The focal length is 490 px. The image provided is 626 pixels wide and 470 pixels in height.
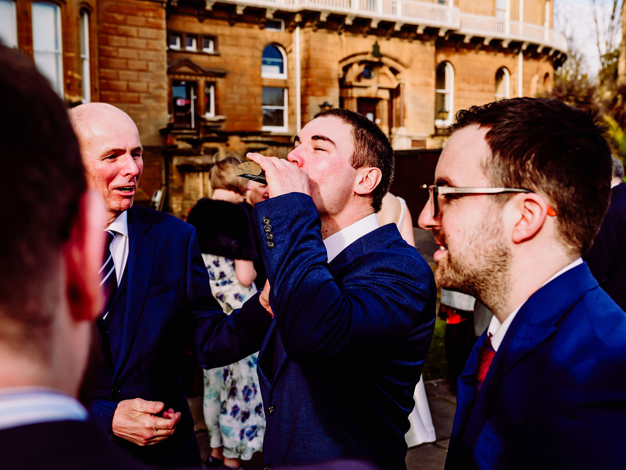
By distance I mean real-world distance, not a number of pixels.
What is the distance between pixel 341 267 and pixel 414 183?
30.2ft

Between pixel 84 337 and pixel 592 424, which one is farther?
pixel 592 424

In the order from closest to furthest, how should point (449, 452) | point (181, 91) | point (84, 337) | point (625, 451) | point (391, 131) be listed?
point (84, 337)
point (625, 451)
point (449, 452)
point (181, 91)
point (391, 131)

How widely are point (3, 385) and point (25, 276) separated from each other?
0.36ft

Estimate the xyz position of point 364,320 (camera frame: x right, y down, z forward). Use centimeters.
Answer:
(15, 25, 146)

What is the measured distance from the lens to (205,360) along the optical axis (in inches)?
84.6

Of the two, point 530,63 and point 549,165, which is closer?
point 549,165

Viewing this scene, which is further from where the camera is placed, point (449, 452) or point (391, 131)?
point (391, 131)

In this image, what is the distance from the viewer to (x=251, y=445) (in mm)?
3943

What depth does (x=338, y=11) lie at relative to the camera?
20268 millimetres

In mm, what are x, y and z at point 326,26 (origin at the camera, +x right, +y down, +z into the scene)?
(561, -8785, 20646)

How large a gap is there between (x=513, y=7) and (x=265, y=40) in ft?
49.1

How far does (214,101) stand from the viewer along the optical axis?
1928cm

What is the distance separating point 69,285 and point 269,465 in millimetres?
1407

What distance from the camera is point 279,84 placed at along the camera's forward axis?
20455 millimetres

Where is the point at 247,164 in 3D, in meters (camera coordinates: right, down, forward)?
(-0.24, -0.25, 1.78)

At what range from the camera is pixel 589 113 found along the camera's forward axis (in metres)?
1.56

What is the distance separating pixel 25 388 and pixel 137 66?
1798 centimetres

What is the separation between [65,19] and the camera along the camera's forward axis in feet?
46.6

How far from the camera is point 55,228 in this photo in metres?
0.53

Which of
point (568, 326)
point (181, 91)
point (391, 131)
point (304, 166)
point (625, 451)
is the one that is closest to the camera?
point (625, 451)

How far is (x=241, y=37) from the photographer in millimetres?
19620

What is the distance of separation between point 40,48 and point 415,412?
14.9 meters
